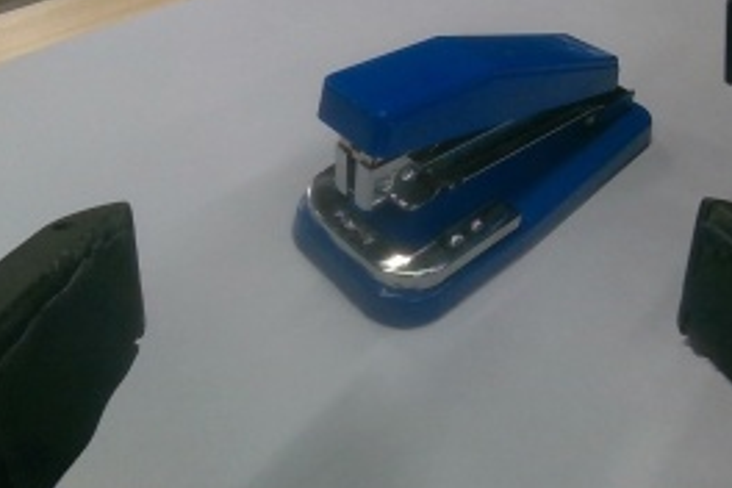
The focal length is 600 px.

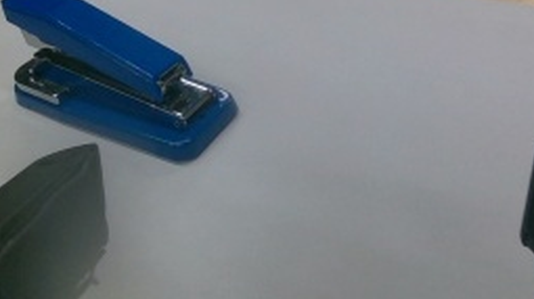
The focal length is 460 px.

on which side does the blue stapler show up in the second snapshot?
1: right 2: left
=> 2: left
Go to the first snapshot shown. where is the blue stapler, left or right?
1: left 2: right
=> 2: right
